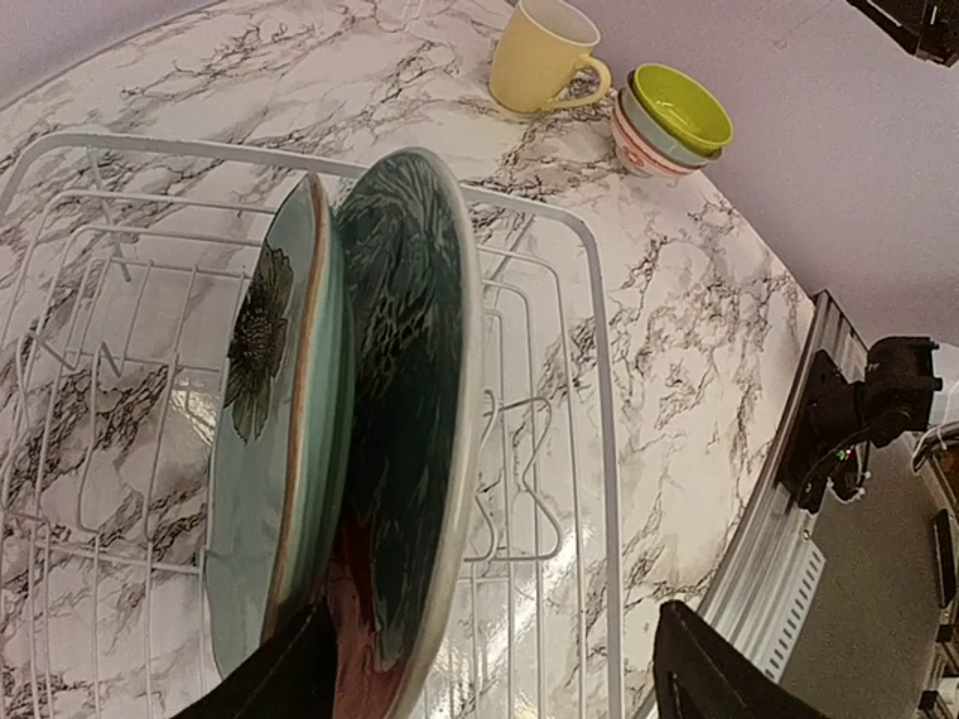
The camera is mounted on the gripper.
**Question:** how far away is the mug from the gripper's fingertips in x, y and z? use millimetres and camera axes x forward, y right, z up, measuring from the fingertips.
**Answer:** (269, 48, 329)

